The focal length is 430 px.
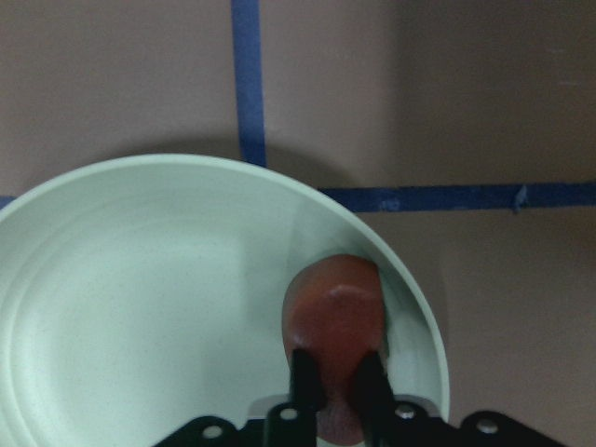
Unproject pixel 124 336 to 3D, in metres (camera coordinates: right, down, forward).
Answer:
(-0.074, 0.047, 0.181)

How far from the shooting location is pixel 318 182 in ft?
0.563

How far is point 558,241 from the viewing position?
179 mm

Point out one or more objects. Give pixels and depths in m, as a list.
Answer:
- reddish-brown bun (334, 299): 0.148 m
- pale green plate (140, 308): 0.178 m

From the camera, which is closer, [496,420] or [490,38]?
[496,420]

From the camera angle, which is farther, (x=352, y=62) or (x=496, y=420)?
(x=352, y=62)

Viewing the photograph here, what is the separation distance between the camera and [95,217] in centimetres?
16.1

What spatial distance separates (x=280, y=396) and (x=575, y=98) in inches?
6.70

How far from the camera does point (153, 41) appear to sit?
15.7cm

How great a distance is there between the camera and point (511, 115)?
16.6cm

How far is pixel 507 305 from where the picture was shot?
0.610 feet

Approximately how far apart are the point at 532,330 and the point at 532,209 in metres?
0.055

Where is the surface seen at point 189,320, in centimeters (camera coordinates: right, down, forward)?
(-4.6, 4.0, 18.0)

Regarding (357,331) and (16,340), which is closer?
(357,331)

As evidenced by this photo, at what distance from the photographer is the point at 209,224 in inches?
6.61

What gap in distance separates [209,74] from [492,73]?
10.6 centimetres

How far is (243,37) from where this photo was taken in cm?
15.8

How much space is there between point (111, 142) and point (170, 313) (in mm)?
72
